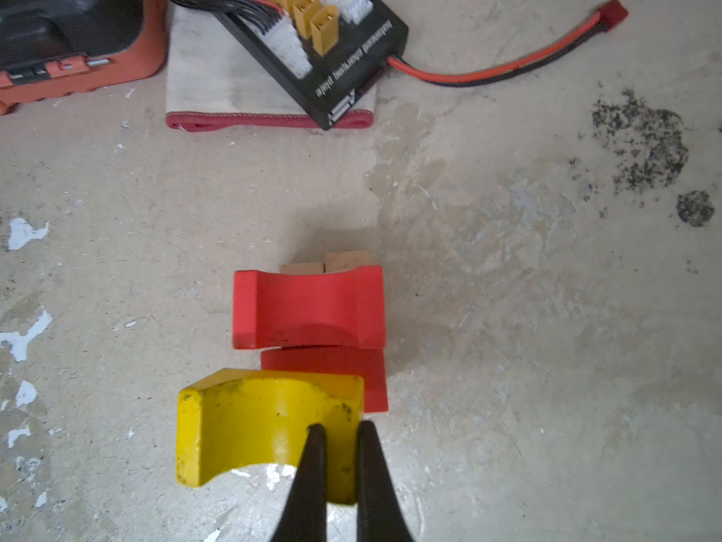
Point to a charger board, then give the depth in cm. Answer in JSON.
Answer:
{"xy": [325, 46], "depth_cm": 16.9}

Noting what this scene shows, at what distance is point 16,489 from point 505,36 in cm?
39.2

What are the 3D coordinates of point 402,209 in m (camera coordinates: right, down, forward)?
(0.024, -0.034, 0.183)

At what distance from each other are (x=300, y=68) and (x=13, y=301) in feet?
0.752

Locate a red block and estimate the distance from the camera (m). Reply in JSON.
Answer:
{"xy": [374, 380], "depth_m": 0.142}

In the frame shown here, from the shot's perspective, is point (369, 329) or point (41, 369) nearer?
point (369, 329)

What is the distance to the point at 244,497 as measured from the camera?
16.4 cm

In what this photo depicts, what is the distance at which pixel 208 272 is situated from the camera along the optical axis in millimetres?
180

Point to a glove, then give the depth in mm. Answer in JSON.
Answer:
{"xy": [221, 85], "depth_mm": 182}

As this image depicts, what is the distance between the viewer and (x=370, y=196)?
184mm

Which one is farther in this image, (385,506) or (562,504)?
(562,504)

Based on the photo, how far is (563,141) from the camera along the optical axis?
0.186m

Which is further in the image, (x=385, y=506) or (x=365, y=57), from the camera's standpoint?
(x=365, y=57)

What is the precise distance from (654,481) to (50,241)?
36.8cm

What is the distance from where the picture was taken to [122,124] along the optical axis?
19.3 centimetres

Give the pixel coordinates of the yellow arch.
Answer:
[249, 422]

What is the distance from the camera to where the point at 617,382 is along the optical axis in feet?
0.557

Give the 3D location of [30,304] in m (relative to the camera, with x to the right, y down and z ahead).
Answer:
(-0.214, 0.020, 0.179)

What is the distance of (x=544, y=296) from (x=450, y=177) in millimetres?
81

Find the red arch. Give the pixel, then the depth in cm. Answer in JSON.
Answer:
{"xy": [306, 310], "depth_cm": 13.0}

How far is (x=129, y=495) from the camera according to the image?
6.47 inches

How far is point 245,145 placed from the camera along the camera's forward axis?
189 millimetres
